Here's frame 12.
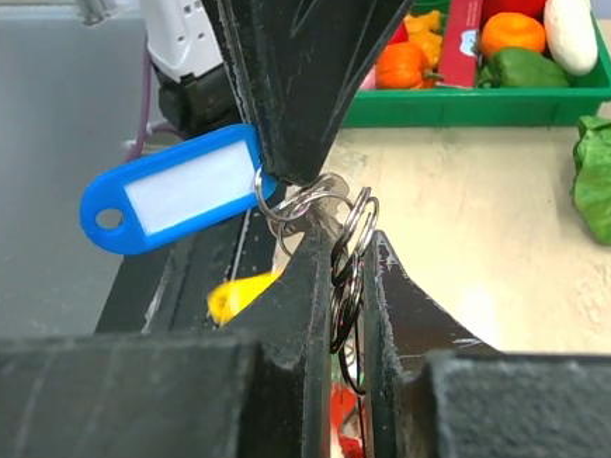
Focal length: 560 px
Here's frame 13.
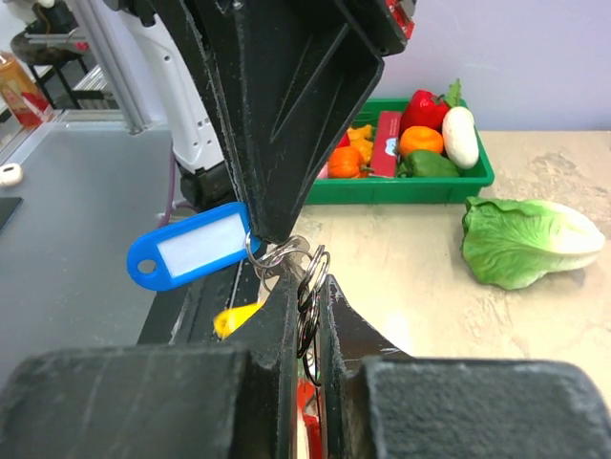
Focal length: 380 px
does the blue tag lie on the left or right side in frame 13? left
